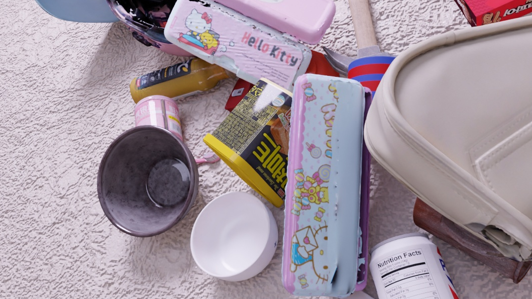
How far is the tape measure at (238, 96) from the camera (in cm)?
67.1
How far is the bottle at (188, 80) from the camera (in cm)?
72.2
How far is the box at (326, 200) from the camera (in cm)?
47.4
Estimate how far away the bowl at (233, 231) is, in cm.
55.7
